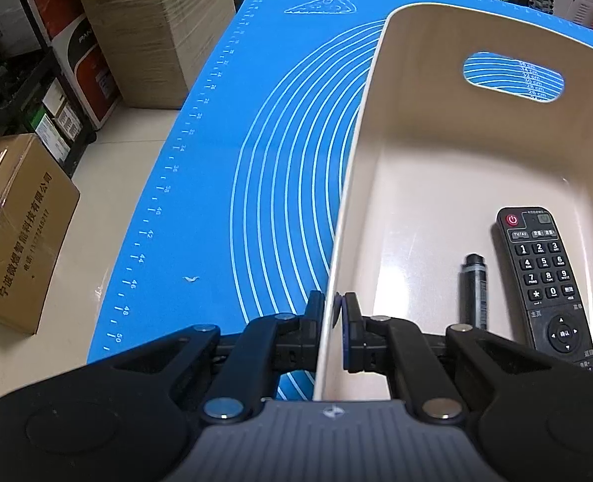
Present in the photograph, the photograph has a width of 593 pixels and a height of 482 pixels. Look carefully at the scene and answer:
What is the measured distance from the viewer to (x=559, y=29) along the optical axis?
369mm

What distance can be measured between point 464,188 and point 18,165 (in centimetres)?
81.8

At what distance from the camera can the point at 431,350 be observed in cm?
8.2

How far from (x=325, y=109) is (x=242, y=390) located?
27.9cm

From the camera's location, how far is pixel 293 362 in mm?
101

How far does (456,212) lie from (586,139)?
0.129m

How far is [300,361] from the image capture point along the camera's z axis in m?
0.101

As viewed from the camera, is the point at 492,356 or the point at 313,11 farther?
the point at 313,11

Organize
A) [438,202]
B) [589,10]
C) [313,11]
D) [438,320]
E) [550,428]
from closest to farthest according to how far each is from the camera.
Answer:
[550,428]
[438,320]
[438,202]
[313,11]
[589,10]

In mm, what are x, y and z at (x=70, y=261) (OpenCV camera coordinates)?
(-541, 60, 770)

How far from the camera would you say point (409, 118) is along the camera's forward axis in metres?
0.261

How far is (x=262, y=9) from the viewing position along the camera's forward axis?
15.47 inches

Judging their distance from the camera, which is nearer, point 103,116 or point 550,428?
point 550,428

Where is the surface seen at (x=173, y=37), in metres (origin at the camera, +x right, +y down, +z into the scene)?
(-0.303, -0.467, 0.746)

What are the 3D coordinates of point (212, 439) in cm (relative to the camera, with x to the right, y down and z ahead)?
(-1.4, 3.2, 5.3)

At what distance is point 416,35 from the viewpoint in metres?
0.203

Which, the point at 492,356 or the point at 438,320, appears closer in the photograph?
the point at 492,356

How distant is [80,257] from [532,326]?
87.5 centimetres

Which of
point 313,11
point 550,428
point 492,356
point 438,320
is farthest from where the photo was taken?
point 313,11

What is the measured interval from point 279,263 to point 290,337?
0.458 feet

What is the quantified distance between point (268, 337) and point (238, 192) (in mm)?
190

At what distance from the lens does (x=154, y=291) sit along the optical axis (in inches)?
9.47

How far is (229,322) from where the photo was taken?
228 mm
